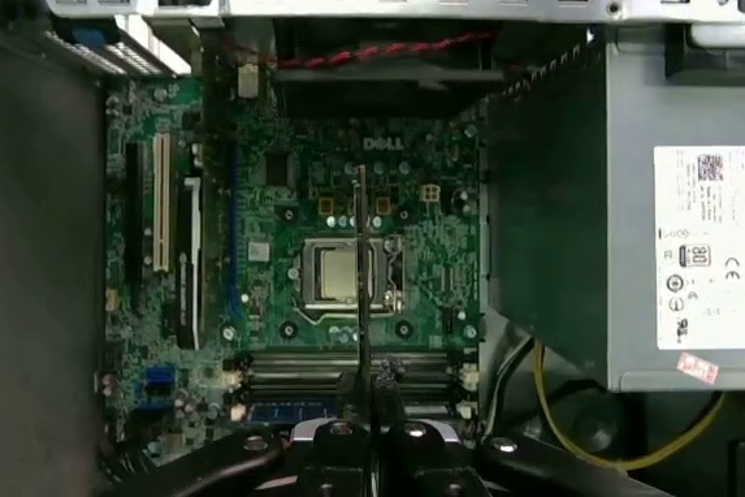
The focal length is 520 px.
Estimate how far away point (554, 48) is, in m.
0.23
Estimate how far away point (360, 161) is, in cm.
33.9
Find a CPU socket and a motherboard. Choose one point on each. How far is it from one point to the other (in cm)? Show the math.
CPU socket: pixel (326, 285), depth ≈ 33.1 cm
Motherboard: pixel (230, 230), depth ≈ 32.2 cm
Difference across the image ≈ 7.0 cm
Depth difference = 33.1 - 32.2 = 0.9 cm
Total distance = sqrt(difference across the image^2 + depth difference^2) = sqrt(7.0^2 + 0.9^2) = 7.1 cm
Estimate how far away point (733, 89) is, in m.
0.20
